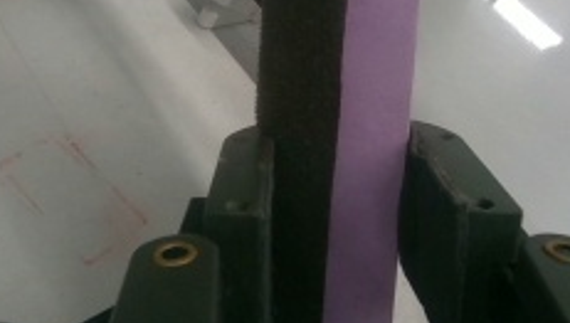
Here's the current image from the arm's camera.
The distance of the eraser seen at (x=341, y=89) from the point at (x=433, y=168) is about 20 millimetres.
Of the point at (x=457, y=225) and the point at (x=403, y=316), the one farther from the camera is the point at (x=403, y=316).
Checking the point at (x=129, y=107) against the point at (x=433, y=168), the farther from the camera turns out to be the point at (x=129, y=107).
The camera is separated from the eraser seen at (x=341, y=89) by 89 millimetres.
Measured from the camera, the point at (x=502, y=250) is 72 millimetres away.
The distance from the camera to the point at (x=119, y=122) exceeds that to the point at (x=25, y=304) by 46 millimetres.
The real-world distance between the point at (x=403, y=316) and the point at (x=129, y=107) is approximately 125 millimetres.
